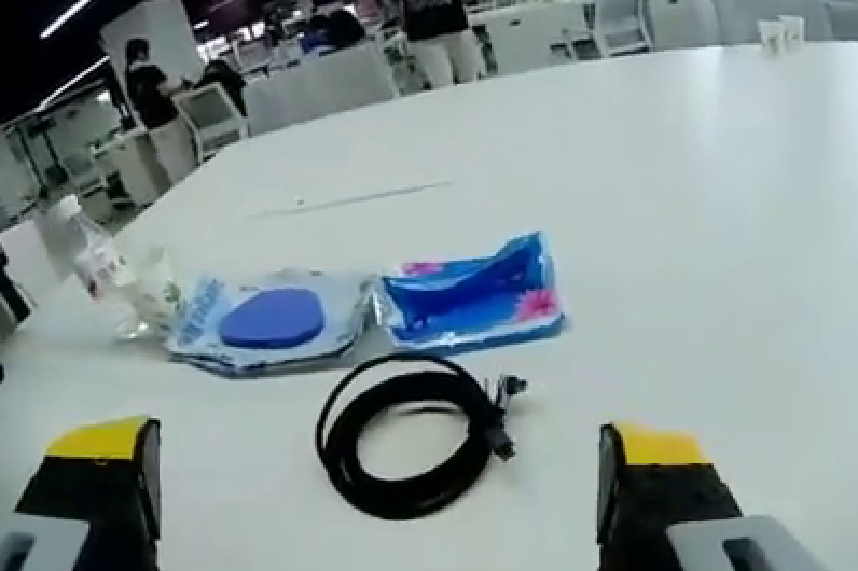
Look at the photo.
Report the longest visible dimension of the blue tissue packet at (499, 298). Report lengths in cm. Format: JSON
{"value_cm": 13.4}
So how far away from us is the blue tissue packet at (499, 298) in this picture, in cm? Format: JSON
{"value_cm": 33.9}
